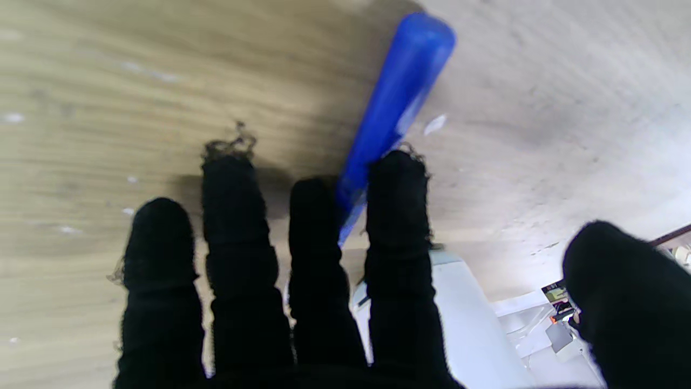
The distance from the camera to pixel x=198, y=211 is 4.2 inches.
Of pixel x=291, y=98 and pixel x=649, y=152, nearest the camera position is pixel x=291, y=98.
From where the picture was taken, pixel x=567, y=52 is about 3.6 inches away.
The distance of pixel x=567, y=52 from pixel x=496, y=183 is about 3.1 inches.
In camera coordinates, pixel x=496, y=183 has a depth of 6.2 inches.
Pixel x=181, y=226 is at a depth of 3.4 inches.
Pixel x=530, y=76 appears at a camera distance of 3.8 inches.
